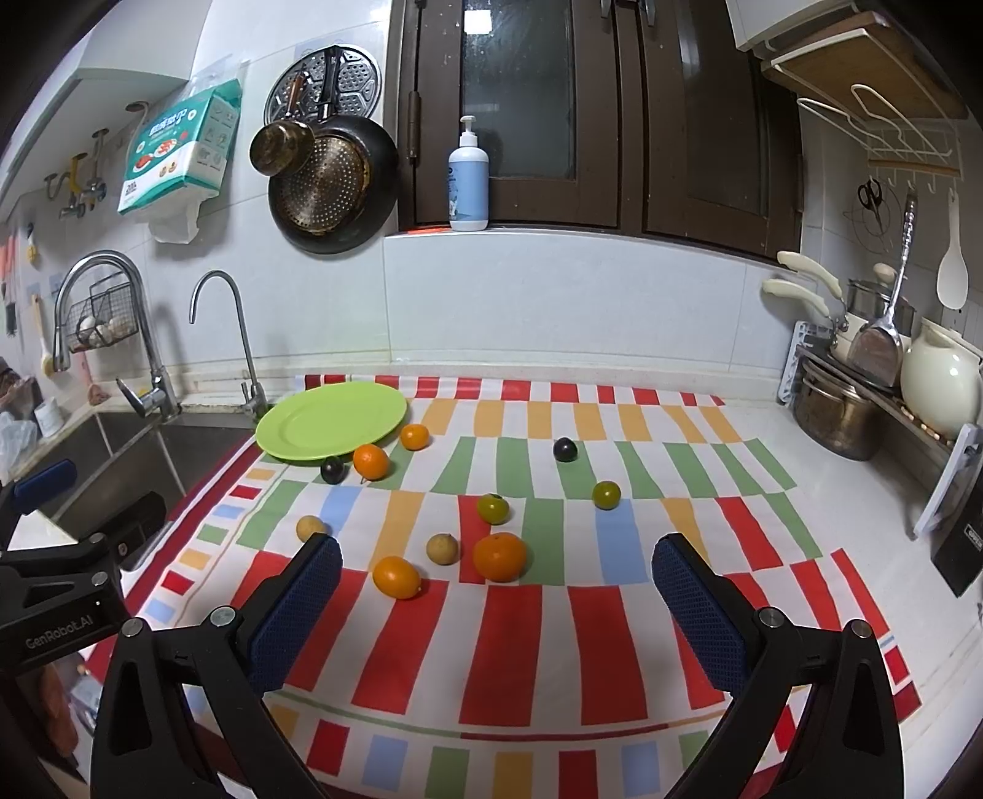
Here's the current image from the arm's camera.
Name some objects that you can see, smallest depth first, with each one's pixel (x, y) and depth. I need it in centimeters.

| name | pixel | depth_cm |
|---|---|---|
| striped tablecloth | [496, 625] | 24.2 |
| small brown longan | [307, 525] | 29.3 |
| green cherry tomato | [493, 509] | 32.7 |
| green cherry tomato | [606, 495] | 34.4 |
| black round fruit | [333, 469] | 37.6 |
| black round fruit | [564, 450] | 41.7 |
| black frying pan | [344, 192] | 42.5 |
| green plate | [320, 423] | 48.6 |
| metal faucet | [255, 405] | 51.6 |

